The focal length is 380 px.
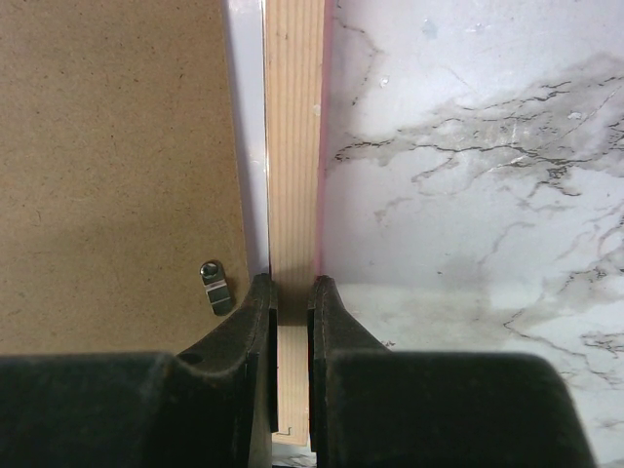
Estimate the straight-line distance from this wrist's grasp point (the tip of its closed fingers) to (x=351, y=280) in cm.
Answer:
2.2

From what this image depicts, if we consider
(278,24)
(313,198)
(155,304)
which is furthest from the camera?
(155,304)

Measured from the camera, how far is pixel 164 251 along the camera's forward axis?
5.96 inches

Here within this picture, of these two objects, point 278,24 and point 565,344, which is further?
point 565,344

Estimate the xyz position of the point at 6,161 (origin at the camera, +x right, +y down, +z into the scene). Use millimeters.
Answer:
(-112, -27, 138)

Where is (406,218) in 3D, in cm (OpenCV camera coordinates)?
(3.3, -0.6, 13.9)

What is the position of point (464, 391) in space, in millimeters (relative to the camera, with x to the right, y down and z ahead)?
(13, 13, 32)

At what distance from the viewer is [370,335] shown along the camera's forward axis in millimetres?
88

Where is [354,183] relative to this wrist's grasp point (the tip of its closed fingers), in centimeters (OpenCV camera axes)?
(2.0, -3.8, -1.3)

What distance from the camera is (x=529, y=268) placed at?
0.143 m

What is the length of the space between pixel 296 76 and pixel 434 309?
106mm

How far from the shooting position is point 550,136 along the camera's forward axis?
11.9 centimetres

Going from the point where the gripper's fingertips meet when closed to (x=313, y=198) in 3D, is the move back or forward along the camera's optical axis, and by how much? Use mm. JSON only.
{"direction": "back", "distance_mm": 27}

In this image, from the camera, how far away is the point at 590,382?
0.547 ft

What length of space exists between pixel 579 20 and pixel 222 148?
11.1 cm

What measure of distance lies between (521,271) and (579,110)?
0.195ft

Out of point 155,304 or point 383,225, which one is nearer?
point 383,225

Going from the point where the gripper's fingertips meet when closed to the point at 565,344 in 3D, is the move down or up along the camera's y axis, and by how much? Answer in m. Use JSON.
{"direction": "down", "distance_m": 0.026}

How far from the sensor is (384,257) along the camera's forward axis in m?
0.149

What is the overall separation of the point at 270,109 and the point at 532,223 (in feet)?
0.322

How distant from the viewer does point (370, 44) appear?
113mm

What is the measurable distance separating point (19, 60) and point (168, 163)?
5.4 centimetres

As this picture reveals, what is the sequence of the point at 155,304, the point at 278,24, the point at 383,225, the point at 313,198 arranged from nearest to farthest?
1. the point at 278,24
2. the point at 313,198
3. the point at 383,225
4. the point at 155,304

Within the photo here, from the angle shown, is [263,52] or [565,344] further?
[565,344]

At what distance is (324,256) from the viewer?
0.500 feet

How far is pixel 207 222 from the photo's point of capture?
0.144 metres

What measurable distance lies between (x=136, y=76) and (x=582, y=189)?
0.150 meters
